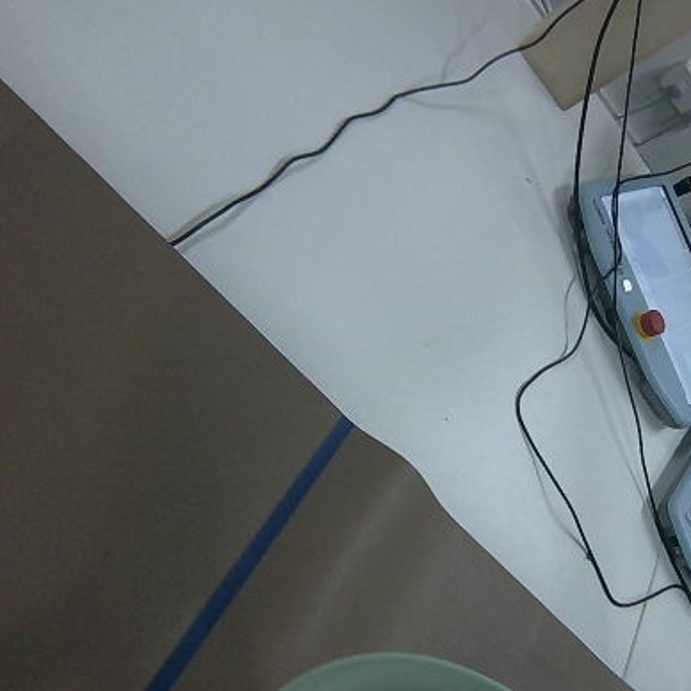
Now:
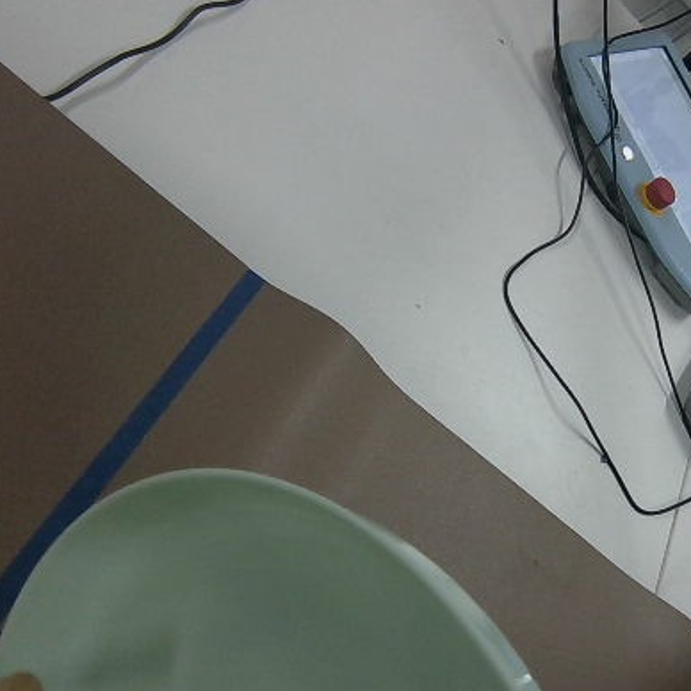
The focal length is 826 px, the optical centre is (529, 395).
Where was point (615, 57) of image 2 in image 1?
[622, 197]
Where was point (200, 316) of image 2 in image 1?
[308, 454]
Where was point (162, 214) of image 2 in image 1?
[285, 369]
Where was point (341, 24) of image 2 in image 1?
[400, 168]
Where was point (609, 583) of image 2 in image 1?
[598, 678]
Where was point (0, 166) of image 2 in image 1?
[175, 334]
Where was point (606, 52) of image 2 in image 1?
[616, 193]
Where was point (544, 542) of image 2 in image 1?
[550, 642]
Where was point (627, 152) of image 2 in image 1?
[627, 284]
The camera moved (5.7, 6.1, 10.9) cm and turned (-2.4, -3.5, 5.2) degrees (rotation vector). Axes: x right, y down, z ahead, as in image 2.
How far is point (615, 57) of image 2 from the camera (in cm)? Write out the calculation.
Match in image 1: (622, 197)
Lens distortion: small
With the camera's turn undone = (622, 197) rotated by (2.4, 3.5, -5.2) degrees = (654, 148)
Parallax in y = 148 - 57 = 91 px
Pixels from centre = 148 - 395 = -247 px
Depth = (focal length * move down - pixels from centre * move ahead) / parallax = (826 * 6.1 - (-247) * 10.9) / 91 = (5038.6 - (-2692.3)) / 91 = 7730.9 / 91 = 85.0 cm
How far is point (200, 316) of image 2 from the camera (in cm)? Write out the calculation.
Match in image 1: (308, 454)
Lens distortion: small
With the camera's turn undone = (308, 454) rotated by (2.4, 3.5, -5.2) degrees = (366, 436)
Parallax in x = 366 - 200 = 166 px
Pixels from centre = 366 - 529 = -163 px
Depth = (focal length * move right - pixels from centre * move ahead) / parallax = (826 * 5.7 - (-163) * 10.9) / 166 = (4708.2 - (-1776.7)) / 166 = 6484.9 / 166 = 39.1 cm
